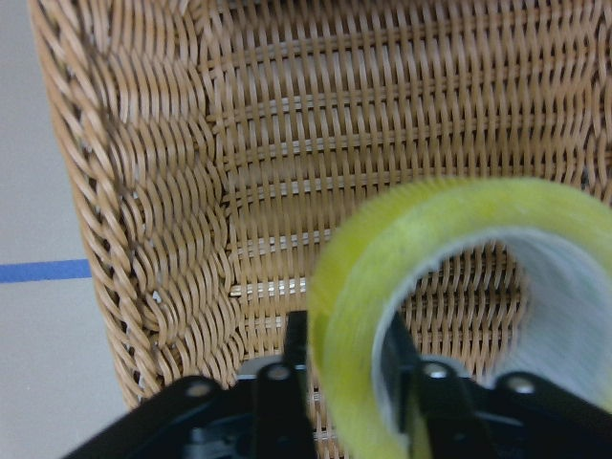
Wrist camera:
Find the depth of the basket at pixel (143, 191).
17.3 centimetres, roughly.
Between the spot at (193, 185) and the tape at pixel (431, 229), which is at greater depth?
The spot at (193, 185), I'd say.
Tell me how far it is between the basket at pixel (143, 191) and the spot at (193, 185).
3.0 centimetres
